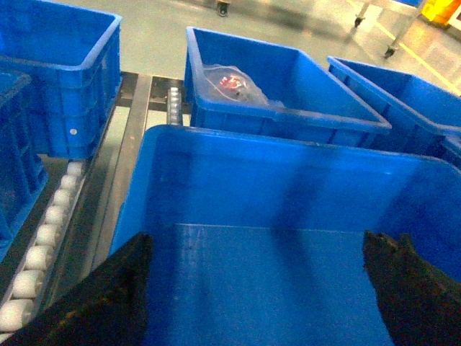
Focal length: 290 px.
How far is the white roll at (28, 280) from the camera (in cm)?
33.1
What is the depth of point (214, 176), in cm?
37.8
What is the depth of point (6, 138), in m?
0.340
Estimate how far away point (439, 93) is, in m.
0.901
